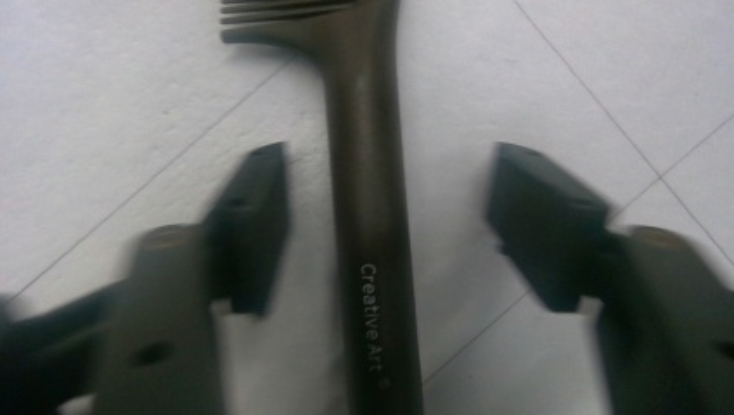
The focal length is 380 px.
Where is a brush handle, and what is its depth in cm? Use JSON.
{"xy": [371, 206], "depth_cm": 9.0}
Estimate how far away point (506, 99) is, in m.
0.105
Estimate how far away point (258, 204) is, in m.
0.072
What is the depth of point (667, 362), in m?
0.051
